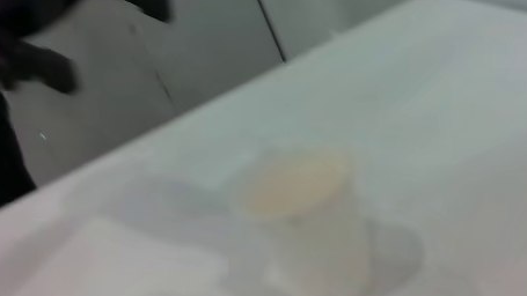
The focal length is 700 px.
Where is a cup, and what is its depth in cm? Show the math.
Pixel: (331, 231)
Endpoints: (268, 239), (363, 220)
Span in the image = sqrt((363 - 268)**2 + (239 - 220)**2) = 97 px
Real span ~ 5.6 cm
Depth = focal length * real span / span in the image = 700 * 5.6 / 97 = 40.4 cm
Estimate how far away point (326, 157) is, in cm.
42.0
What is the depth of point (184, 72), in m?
2.13
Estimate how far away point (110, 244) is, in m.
0.56
